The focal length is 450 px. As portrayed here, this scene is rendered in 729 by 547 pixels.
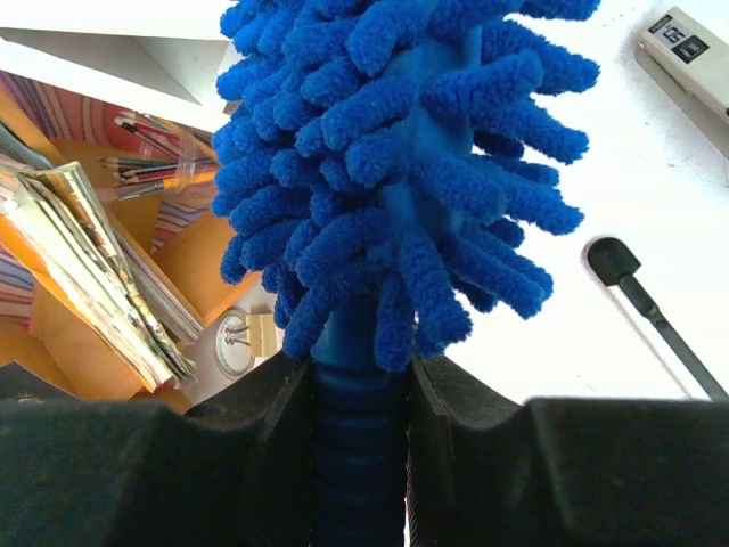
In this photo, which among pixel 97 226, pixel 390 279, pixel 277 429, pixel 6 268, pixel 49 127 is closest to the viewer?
pixel 277 429

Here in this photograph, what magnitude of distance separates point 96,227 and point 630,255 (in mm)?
372

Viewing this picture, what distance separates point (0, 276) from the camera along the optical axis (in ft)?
1.673

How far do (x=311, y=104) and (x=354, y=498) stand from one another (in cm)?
8.5

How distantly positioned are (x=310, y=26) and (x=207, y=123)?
0.512 feet

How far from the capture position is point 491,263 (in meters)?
0.087

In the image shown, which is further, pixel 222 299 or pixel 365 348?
pixel 222 299

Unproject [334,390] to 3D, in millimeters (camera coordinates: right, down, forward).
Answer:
(-7, 27, 103)

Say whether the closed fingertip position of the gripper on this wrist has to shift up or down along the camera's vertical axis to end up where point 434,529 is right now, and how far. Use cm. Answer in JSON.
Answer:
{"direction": "down", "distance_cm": 2.5}

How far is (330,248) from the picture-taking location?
0.084 m

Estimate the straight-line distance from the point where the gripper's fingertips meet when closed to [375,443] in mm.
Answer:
52

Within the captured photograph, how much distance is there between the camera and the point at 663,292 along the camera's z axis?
30.5 cm

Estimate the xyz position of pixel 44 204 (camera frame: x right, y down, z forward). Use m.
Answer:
(-0.203, -0.043, 0.280)

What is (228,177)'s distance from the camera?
0.099 m

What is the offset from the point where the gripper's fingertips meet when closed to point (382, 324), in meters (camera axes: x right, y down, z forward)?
(0.005, -0.007, -0.058)

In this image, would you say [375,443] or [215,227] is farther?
[215,227]

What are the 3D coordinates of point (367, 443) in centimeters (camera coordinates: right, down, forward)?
(0.1, 3.9, 10.2)

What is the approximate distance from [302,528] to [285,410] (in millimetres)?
37

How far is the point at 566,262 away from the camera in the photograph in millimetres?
344

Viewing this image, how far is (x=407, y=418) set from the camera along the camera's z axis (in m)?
0.110

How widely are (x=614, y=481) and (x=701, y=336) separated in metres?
0.333

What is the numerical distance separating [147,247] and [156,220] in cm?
3.7

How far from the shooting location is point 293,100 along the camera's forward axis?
85 millimetres

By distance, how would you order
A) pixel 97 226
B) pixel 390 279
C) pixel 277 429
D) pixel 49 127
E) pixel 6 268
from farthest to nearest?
1. pixel 6 268
2. pixel 49 127
3. pixel 97 226
4. pixel 390 279
5. pixel 277 429

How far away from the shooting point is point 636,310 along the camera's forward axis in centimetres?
30.8

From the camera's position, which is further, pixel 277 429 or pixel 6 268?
pixel 6 268

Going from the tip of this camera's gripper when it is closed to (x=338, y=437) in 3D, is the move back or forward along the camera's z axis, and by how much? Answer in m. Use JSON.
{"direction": "back", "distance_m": 0.047}
